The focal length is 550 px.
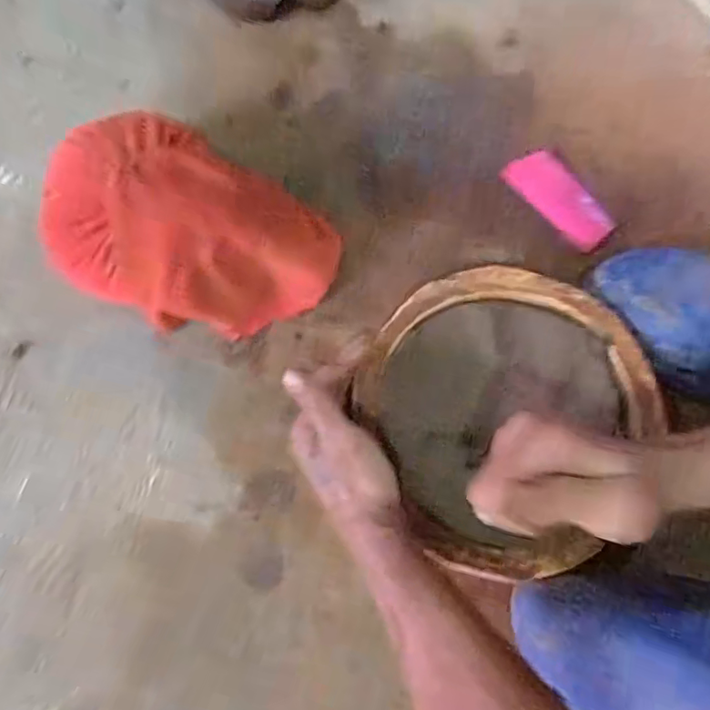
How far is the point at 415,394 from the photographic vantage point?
0.430 meters

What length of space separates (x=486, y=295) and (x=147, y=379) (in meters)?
0.300

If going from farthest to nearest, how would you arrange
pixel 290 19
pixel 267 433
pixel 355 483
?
pixel 290 19
pixel 267 433
pixel 355 483

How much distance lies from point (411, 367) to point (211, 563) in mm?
226

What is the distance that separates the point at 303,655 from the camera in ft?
1.407

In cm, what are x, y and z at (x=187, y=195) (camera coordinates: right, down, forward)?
(-12.8, -12.2, 41.8)

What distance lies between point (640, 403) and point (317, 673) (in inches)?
12.72

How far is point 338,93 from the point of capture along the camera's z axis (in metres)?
0.565

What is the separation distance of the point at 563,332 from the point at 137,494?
37.4cm

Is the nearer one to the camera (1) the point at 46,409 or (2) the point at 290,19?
(1) the point at 46,409

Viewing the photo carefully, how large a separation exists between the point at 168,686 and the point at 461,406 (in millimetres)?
310

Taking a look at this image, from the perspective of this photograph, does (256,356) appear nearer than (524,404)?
No

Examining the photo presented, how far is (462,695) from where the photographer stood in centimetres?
26.9

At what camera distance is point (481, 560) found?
1.317 ft

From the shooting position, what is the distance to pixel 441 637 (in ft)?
0.957

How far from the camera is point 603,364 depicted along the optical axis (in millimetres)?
429

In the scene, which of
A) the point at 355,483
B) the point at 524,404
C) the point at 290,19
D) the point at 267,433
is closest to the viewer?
the point at 355,483

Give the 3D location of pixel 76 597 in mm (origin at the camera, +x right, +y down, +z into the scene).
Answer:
(-224, 194, 439)

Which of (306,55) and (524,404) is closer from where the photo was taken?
(524,404)

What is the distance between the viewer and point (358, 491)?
0.363 metres

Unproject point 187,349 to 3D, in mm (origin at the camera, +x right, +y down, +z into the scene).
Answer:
(-149, -5, 486)

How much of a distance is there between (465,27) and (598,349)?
365 mm

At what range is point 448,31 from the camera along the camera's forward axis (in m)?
0.561
